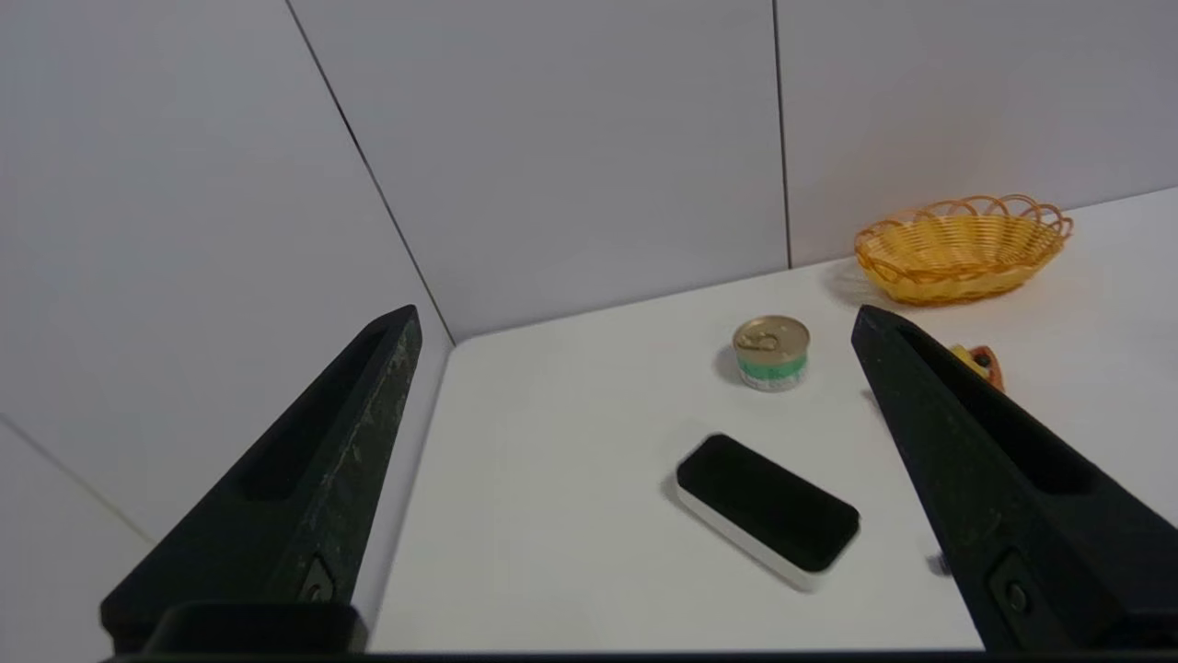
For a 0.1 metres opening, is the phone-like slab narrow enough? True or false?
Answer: True.
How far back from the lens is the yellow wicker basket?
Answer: 0.560 metres.
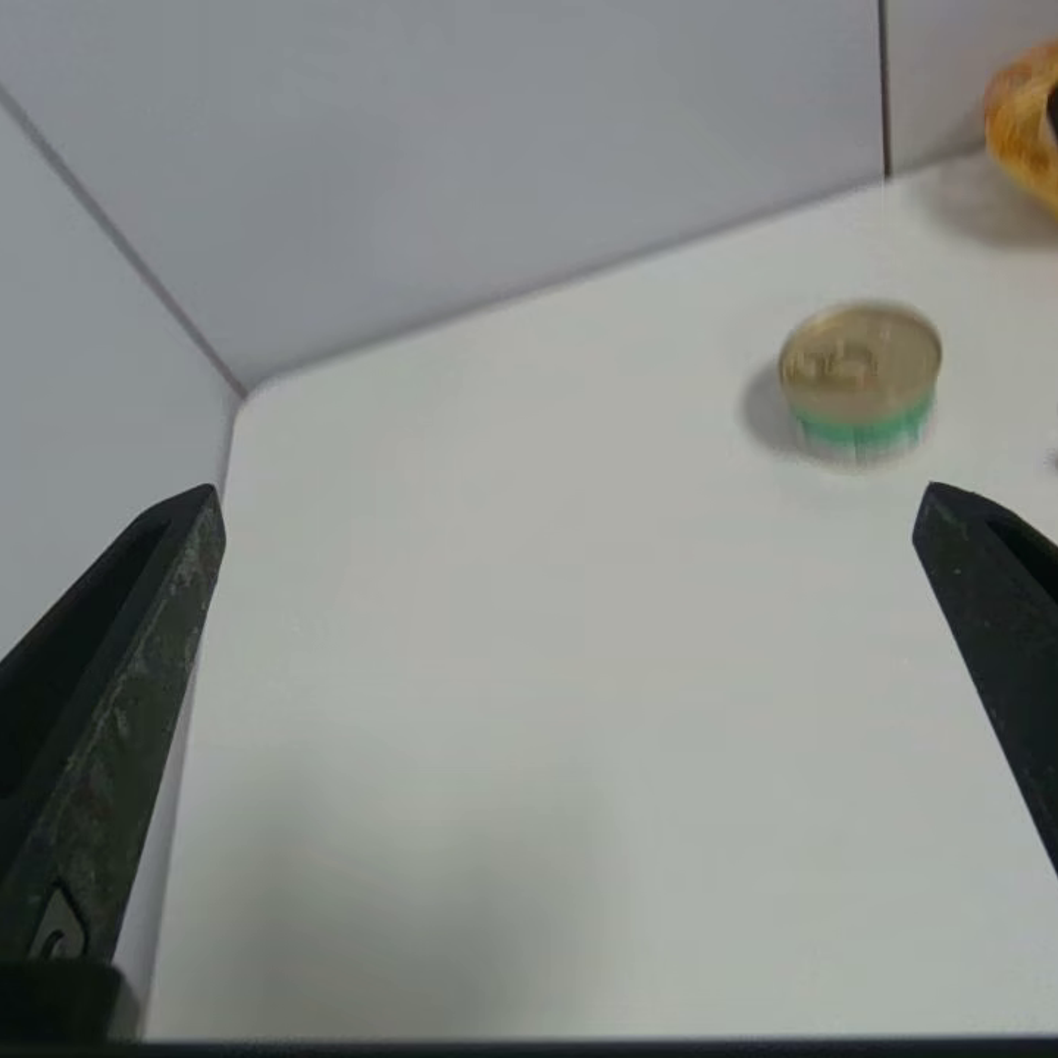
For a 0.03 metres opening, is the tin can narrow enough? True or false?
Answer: False.
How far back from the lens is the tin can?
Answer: 0.398 metres.
